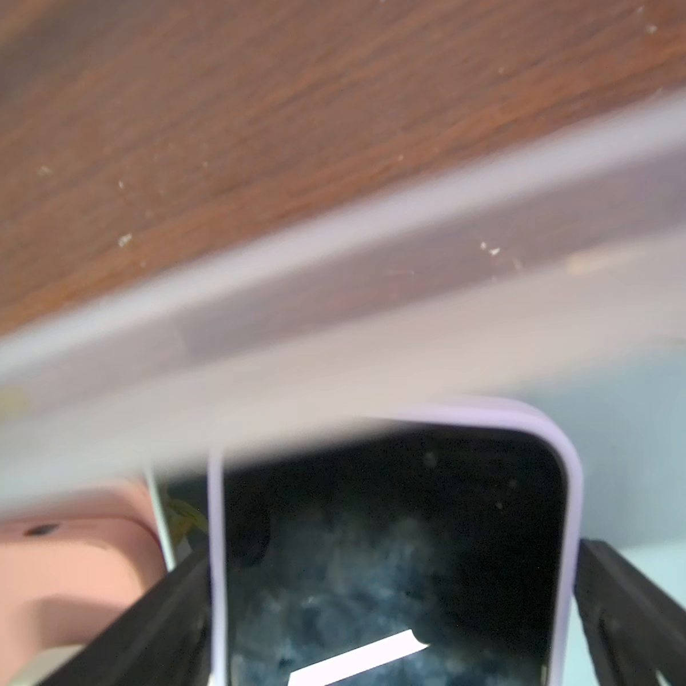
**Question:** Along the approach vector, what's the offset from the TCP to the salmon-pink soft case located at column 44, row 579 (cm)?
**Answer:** 1.4 centimetres

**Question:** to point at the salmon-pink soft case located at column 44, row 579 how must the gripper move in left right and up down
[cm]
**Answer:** 10.7 centimetres to the left, 2.9 centimetres down

